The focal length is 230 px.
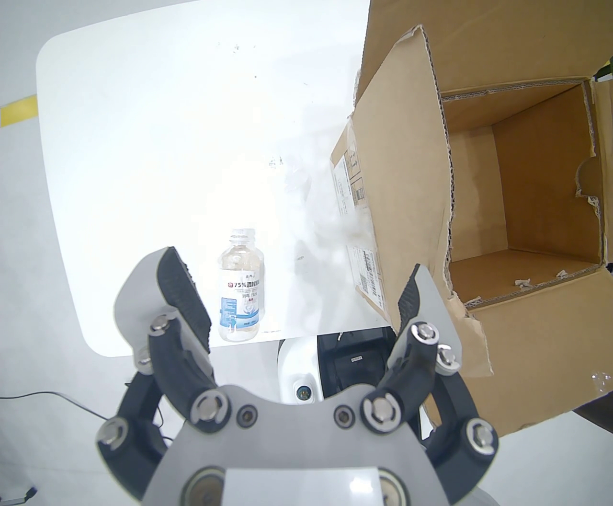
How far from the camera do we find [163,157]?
373mm

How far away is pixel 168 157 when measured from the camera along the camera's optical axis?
373 mm

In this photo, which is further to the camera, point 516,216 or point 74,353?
point 74,353

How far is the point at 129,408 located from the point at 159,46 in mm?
511

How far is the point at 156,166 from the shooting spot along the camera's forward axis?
374 mm

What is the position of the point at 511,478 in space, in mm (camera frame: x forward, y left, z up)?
(1236, -1355, -1418)

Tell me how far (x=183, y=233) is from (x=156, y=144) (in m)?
0.152

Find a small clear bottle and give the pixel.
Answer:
(240, 288)

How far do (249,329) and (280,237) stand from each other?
16.1 cm

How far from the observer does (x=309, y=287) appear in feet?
1.366

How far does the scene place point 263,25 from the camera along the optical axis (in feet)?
1.144

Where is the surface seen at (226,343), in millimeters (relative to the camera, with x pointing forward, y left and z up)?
(422, 134, -164)

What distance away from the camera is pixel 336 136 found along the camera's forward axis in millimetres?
378

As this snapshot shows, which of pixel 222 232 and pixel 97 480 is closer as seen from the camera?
pixel 222 232

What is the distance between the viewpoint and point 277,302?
41.7 centimetres

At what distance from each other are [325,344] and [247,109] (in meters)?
0.743

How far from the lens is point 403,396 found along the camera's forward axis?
6.5 centimetres

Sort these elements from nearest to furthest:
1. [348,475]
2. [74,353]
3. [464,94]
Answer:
[348,475]
[464,94]
[74,353]
